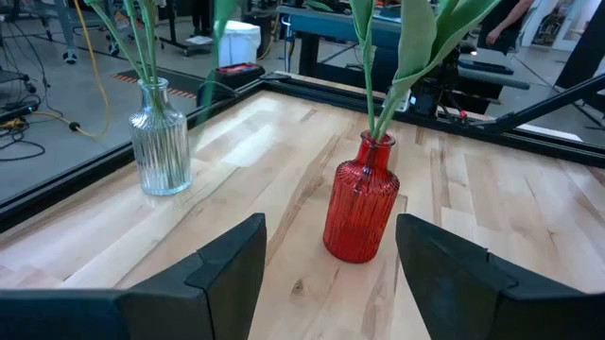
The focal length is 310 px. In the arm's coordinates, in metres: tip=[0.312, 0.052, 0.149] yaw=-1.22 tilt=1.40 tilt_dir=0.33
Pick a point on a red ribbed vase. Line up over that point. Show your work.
Red ribbed vase: at (360, 204)
Spot straight below the gripper: below the picture
Gap right in the picture ≈ 0.048 m
Gap up in the picture ≈ 0.133 m
Picture right, in the arm's axes = (cos(yaw), sin(yaw)) = (cos(-1.22), sin(-1.22)) = (0.344, -0.939)
Picture up, in the arm's axes = (-sin(yaw), cos(yaw)) = (0.939, 0.344)
Move = gap right × picture right + gap up × picture up = 0.048 × (0.344, -0.939) + 0.133 × (0.939, 0.344) = (0.141, 0.001) m
New position = tip + move = (0.312, 0.052) + (0.141, 0.001) = (0.453, 0.053) m
Distance to move = √(0.141² + 0.001²) = 0.141 m
Lined up before moving (within 0.02 m)? 0.141 ≥ 0.02, so no
